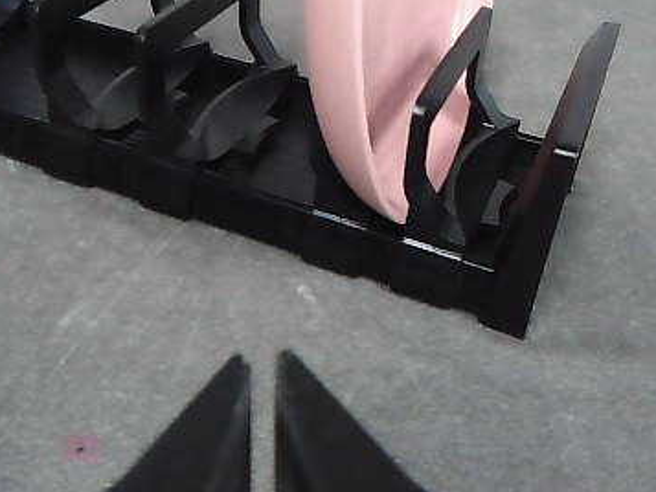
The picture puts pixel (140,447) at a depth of 25.3 cm.
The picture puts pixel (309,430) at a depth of 8.6 cm.
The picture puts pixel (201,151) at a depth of 34.3 cm.
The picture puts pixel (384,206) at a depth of 28.4 cm.
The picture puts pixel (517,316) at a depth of 30.5 cm.
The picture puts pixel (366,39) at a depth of 34.1 cm.
